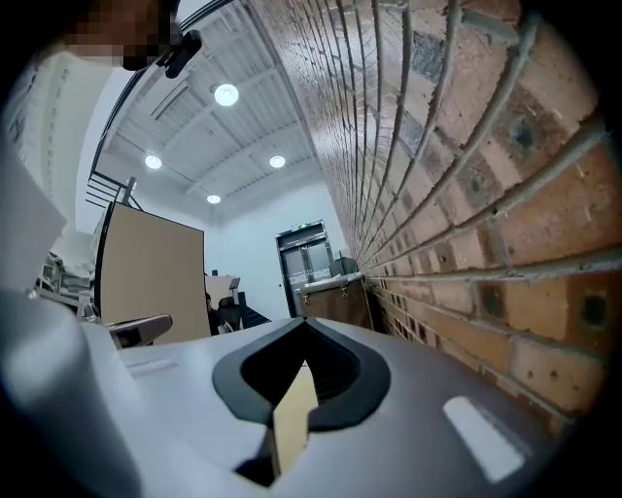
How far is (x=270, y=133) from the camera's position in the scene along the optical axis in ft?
13.131

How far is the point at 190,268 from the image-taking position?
3.653ft

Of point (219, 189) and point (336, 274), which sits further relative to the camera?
point (219, 189)

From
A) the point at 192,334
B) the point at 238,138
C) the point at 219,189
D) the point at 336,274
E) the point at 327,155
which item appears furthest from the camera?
the point at 219,189

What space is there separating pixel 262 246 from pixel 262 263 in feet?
2.027

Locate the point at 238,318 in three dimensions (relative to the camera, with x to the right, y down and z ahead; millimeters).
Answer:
(-1049, 1078, 1916)

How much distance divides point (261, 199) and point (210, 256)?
3.132 metres

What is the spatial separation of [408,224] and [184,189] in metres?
7.070

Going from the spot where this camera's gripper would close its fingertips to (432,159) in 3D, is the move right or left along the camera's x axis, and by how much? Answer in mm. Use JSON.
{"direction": "right", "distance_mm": 167}

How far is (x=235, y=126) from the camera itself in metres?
3.363

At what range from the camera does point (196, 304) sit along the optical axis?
106.1cm

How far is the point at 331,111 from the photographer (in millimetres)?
499

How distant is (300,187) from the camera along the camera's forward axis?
17.672ft

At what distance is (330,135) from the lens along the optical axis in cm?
76.6

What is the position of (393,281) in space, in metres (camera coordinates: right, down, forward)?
(0.310, 0.134, 0.494)

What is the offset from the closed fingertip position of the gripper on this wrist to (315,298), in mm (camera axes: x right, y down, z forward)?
(40, 245, 698)

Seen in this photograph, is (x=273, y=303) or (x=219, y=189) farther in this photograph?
(x=219, y=189)

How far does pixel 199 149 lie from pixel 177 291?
4909 mm

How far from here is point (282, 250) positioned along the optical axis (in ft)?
17.016

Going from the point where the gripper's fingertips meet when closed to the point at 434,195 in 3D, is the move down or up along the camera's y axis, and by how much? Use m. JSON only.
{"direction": "up", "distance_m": 0.125}

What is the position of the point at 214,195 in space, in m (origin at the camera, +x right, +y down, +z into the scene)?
(-3.518, -1.871, 4.711)

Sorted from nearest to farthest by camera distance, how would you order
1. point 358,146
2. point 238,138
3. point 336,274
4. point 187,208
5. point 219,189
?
point 358,146 → point 336,274 → point 238,138 → point 187,208 → point 219,189

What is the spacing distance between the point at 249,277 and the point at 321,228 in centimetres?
324.7

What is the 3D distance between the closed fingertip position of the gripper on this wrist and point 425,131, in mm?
252

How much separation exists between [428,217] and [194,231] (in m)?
1.688

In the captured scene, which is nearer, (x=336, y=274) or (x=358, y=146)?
(x=358, y=146)

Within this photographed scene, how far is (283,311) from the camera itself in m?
4.743
